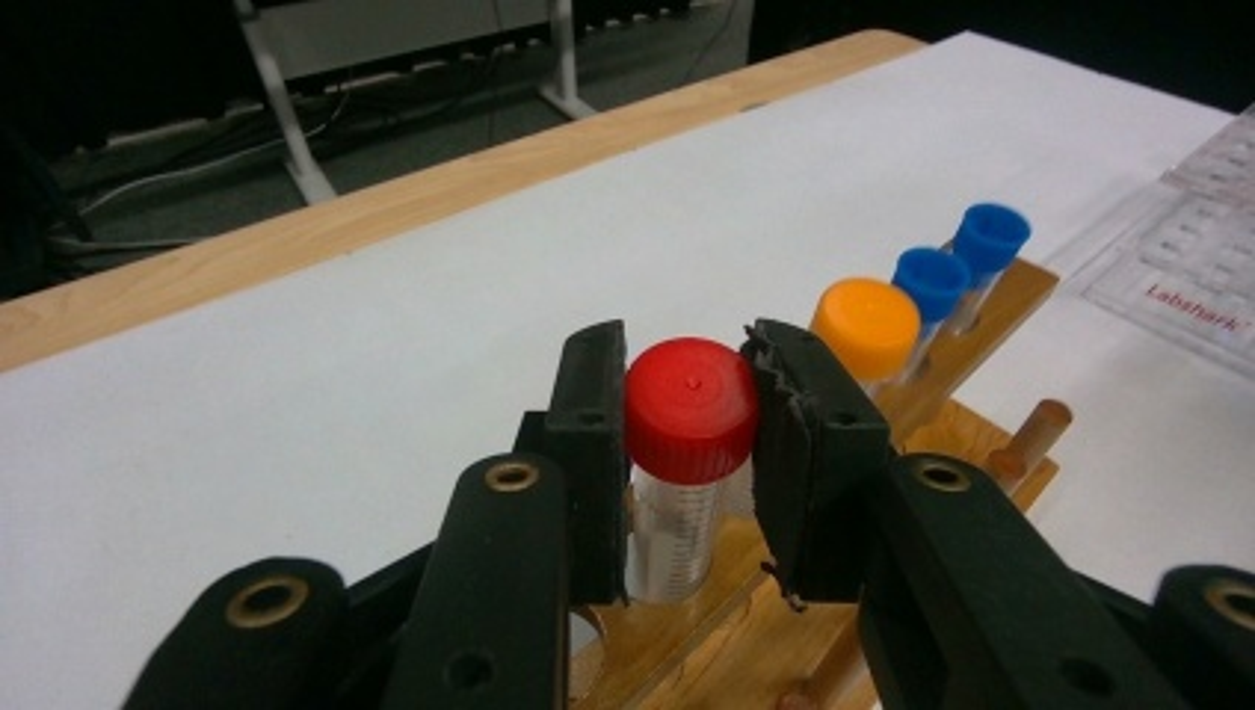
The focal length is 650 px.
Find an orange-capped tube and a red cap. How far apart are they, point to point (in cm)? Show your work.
Orange-capped tube: pixel (865, 323), depth ≈ 13.0 cm
Red cap: pixel (691, 418), depth ≈ 9.3 cm
Gap in the image plane ≈ 4.2 cm
Depth gap = 13.0 - 9.3 = 3.7 cm
Straight-line distance = √(gap in the image plane² + depth gap²) = √(4.2² + 3.7²) = 5.6 cm
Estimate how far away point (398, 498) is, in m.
0.246
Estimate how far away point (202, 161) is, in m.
1.632
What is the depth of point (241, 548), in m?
0.230
